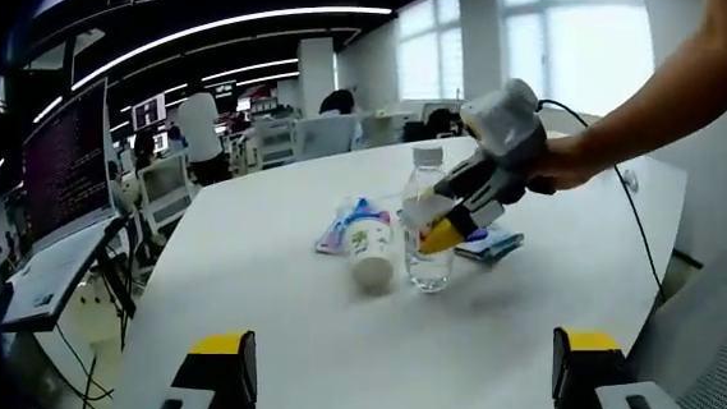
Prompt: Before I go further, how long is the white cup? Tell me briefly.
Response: About 9.6 cm, I think.

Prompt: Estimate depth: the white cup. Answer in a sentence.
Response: It's roughly 35.1 cm from the lens.

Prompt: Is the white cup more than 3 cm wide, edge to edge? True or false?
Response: true

